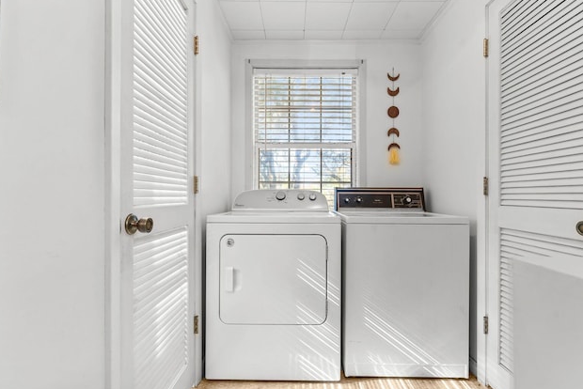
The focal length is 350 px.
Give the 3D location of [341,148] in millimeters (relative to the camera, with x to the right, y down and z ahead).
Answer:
(424, -384, 2961)

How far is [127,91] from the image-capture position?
1.07 m

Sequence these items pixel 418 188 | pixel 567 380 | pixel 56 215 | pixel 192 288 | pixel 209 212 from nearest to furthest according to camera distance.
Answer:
pixel 567 380 < pixel 56 215 < pixel 192 288 < pixel 209 212 < pixel 418 188

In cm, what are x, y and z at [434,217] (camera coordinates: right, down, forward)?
(81, 13, 197)

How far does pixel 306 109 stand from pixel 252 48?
0.65m

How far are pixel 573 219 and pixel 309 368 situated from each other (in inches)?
55.8

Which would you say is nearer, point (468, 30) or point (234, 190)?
point (468, 30)

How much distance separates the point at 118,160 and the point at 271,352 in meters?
1.37

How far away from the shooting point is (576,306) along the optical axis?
50cm

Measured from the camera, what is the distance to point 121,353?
1.02 metres

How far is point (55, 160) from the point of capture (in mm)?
758

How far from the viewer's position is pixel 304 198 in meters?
2.54

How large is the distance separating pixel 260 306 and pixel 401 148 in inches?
68.2

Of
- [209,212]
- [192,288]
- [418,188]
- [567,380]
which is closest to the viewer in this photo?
[567,380]

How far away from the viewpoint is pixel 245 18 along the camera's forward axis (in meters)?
2.51

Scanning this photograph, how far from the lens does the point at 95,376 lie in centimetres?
90

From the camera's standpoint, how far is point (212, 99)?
2180 millimetres

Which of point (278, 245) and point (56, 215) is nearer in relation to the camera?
point (56, 215)

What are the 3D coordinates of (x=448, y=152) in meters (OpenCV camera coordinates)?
(1.06, -0.28, 2.37)

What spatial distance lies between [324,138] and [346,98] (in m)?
0.38

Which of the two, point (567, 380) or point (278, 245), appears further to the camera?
point (278, 245)

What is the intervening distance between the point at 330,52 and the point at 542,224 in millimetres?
2039

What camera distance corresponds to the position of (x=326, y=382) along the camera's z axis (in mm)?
1924
